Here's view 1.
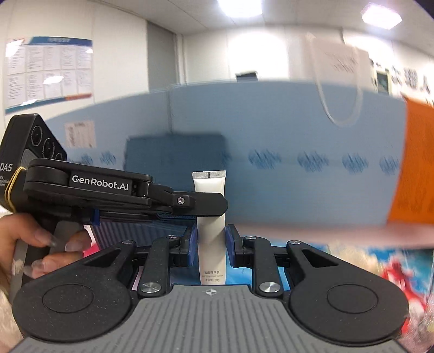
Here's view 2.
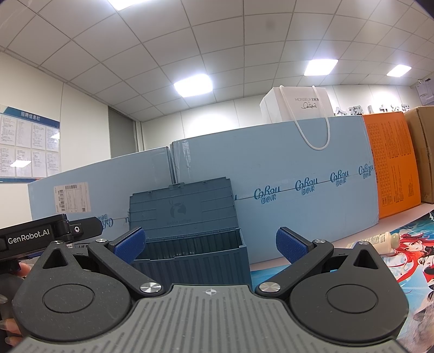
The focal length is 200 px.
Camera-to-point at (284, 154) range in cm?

It's 37.9 centimetres away.

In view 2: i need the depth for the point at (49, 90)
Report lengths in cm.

I'd estimate 173.5 centimetres.

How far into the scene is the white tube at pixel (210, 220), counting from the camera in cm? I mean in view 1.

13.7 centimetres, roughly.

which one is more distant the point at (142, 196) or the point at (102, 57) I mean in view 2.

Probably the point at (102, 57).

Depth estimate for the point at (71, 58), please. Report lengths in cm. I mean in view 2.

About 162.5 centimetres.

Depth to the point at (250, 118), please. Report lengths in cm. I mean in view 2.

It's about 392.3 centimetres away.

